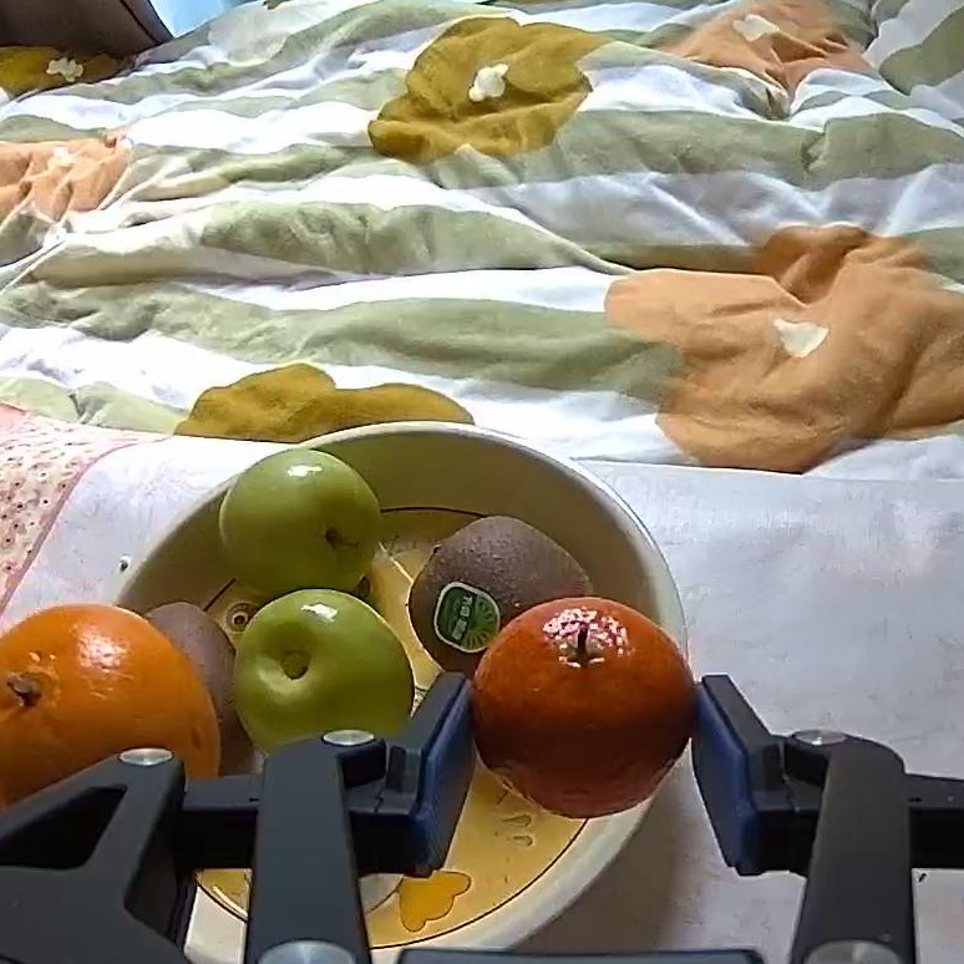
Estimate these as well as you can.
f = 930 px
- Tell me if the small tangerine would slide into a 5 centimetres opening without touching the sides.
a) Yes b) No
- a) Yes
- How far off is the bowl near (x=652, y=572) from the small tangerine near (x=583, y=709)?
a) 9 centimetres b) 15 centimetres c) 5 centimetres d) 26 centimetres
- b) 15 centimetres
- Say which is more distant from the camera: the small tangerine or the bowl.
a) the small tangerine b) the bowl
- b) the bowl
